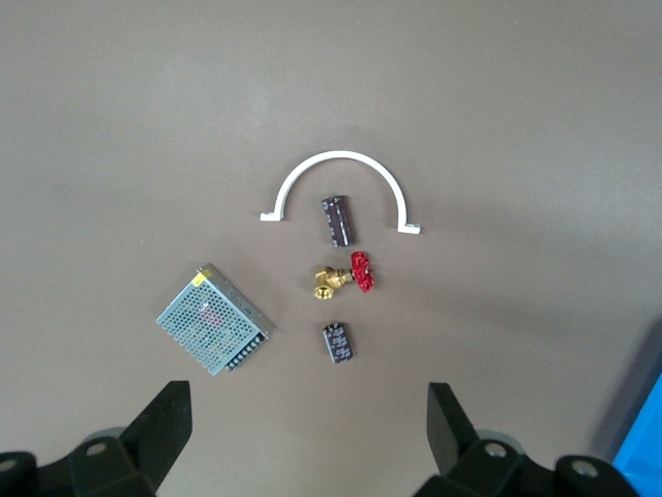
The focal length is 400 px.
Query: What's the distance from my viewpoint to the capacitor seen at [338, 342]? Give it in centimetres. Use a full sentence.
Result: The estimated depth of the capacitor seen at [338, 342] from the camera is 52.8 centimetres.
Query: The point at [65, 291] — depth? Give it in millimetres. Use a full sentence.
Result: From where the picture was taken, the point at [65, 291] is about 587 millimetres away.
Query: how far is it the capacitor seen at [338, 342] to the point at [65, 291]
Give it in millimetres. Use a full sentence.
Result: Taking depth into account, the capacitor seen at [338, 342] and the point at [65, 291] are 412 millimetres apart.
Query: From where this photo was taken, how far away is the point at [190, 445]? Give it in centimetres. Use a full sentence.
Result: The point at [190, 445] appears at a camera distance of 62.1 centimetres.
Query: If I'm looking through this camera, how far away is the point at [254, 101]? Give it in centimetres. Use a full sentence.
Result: From where the picture was taken, the point at [254, 101] is about 50.0 centimetres away.
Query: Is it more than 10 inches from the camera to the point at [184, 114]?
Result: Yep.
